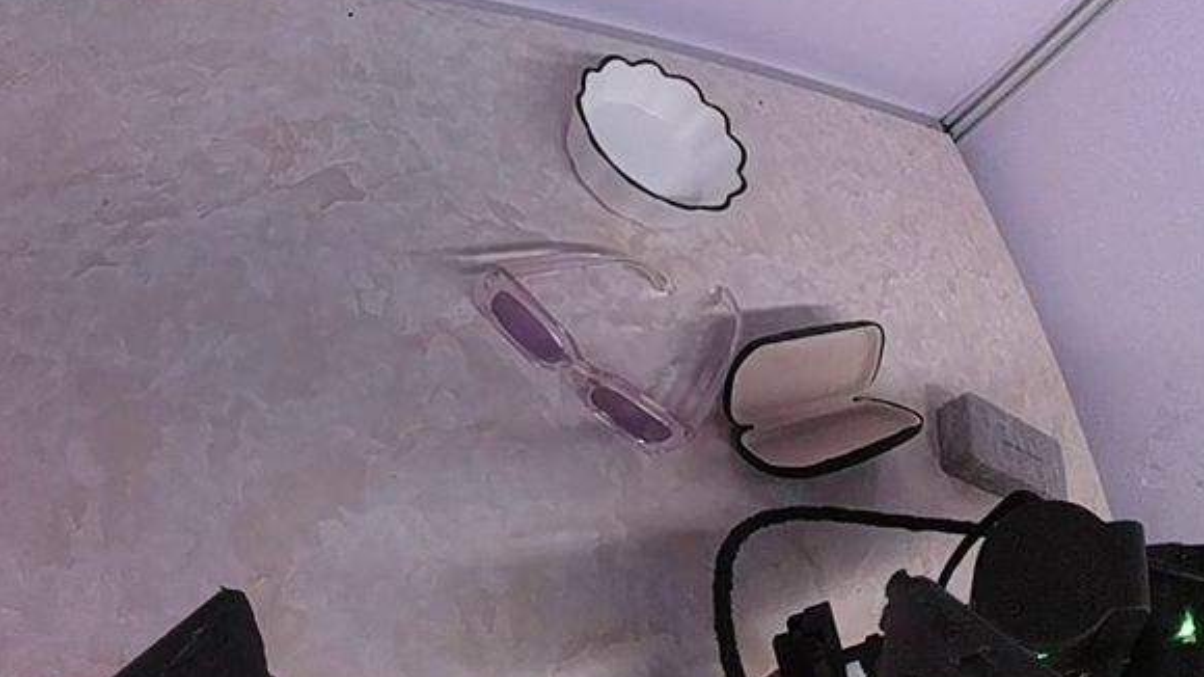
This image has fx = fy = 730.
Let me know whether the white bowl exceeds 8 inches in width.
no
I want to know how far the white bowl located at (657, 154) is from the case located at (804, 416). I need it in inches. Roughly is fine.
Somewhere around 9 inches.
